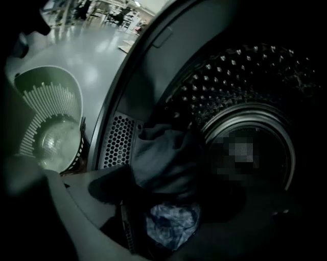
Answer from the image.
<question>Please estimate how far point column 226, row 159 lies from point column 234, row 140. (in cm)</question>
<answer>9.2</answer>
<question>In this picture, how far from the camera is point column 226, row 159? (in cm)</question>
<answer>26.7</answer>
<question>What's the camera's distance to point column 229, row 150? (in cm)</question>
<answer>27.6</answer>
